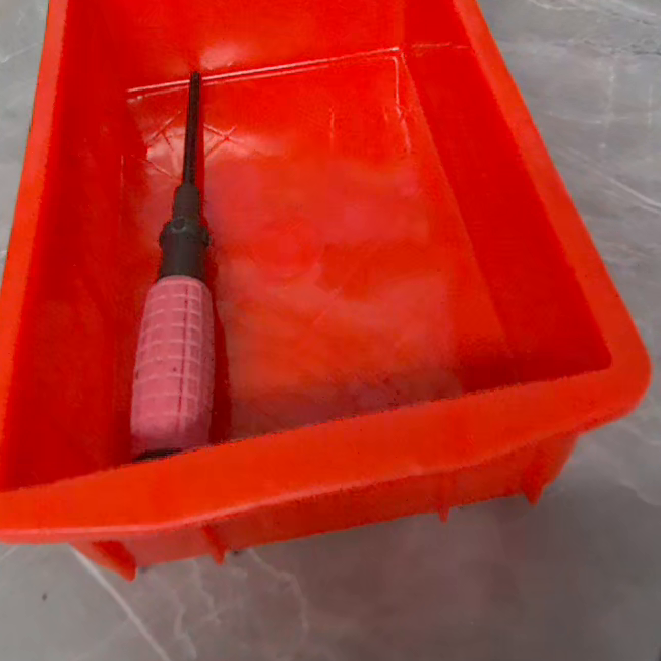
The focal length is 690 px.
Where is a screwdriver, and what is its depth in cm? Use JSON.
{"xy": [178, 275], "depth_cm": 20.0}
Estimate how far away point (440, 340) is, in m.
0.206
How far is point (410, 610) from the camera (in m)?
0.167
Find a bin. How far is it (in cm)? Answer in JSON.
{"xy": [300, 498], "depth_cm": 12.6}
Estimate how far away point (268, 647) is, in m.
0.164
